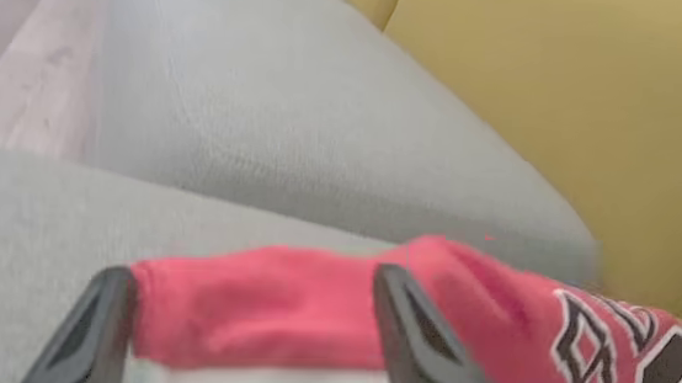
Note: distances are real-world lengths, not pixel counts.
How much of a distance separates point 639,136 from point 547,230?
235 mm

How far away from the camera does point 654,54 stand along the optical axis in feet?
2.815

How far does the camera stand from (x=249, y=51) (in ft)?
2.323

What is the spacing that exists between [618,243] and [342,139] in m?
0.417

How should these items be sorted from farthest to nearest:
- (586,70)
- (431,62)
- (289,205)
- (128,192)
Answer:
(431,62)
(586,70)
(289,205)
(128,192)

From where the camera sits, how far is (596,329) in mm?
201

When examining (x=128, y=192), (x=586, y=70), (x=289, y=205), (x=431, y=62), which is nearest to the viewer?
(x=128, y=192)

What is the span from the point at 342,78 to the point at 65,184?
49.7 cm

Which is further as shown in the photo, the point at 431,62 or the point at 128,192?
the point at 431,62

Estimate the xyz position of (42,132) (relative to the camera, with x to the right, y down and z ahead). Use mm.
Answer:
(-550, -112, 1052)

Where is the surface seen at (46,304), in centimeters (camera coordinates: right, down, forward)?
(-11.0, 4.2, 21.0)

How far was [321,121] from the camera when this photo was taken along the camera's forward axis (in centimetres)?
61.6

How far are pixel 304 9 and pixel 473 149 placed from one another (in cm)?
42.4

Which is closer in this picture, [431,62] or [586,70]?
[586,70]

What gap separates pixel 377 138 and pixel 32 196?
41.9cm

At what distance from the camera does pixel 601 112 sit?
2.953 feet

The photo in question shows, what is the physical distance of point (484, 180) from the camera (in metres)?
0.691

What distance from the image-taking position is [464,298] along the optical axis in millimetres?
166

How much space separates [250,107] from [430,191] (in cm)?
19.7

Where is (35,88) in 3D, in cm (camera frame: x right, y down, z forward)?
(-63.5, -21.9, 118.7)

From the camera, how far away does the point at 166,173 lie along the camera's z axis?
0.528 metres

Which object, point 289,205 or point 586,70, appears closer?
point 289,205

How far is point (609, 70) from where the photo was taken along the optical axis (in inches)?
36.05
